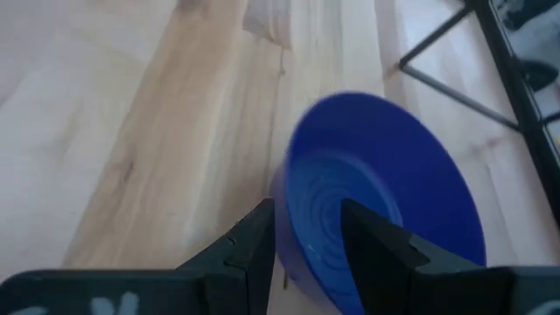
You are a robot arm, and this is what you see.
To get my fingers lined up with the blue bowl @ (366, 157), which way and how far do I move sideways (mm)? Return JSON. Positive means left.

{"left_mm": -43}

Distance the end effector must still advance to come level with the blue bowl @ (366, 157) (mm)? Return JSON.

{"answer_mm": 73}

